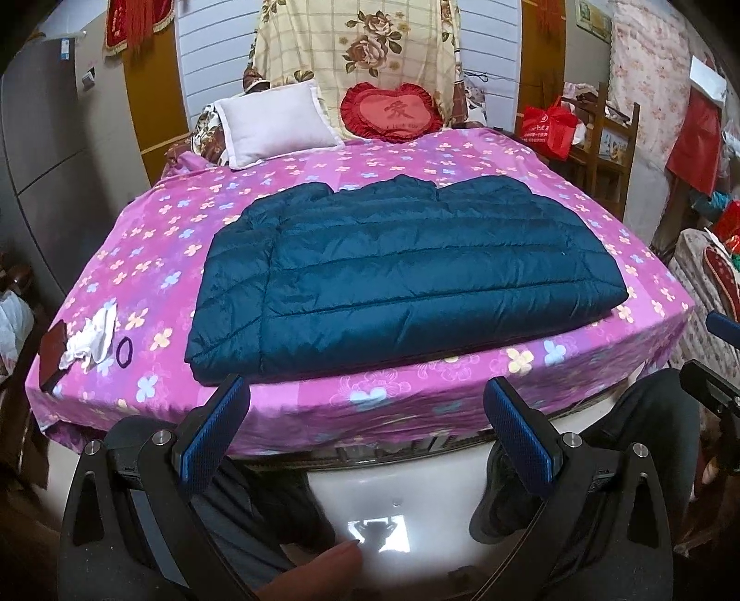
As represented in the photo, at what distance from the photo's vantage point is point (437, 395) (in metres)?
0.292

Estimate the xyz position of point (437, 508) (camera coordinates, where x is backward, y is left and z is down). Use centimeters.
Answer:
(-56.4, -17.8, 51.2)

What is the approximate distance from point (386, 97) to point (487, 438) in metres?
1.345

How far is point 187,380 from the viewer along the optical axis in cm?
26.3

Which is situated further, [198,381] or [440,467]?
[440,467]

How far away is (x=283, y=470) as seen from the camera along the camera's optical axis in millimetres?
608

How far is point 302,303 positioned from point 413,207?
0.625ft

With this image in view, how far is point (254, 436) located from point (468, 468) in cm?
59.1

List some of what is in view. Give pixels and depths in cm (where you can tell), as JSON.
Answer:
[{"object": "hair tie", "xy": [124, 351]}, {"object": "red heart cushion", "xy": [393, 113], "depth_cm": 102.7}, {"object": "pink flowered bed", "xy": [153, 258], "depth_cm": 44.6}, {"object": "dark wallet", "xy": [50, 353]}, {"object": "white pillow", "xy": [273, 123], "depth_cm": 81.4}]

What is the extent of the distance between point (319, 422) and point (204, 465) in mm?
248

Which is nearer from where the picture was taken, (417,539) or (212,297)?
(212,297)

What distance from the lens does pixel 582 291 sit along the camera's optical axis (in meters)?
0.291

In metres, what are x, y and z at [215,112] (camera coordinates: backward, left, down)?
(-0.844, 0.609, -0.770)

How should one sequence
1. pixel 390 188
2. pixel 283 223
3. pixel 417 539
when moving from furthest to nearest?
pixel 417 539, pixel 390 188, pixel 283 223

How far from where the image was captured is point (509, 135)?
4.080 ft

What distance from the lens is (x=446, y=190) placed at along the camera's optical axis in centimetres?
44.2

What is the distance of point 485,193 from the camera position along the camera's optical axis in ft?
1.416

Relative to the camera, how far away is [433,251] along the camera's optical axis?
0.294 meters
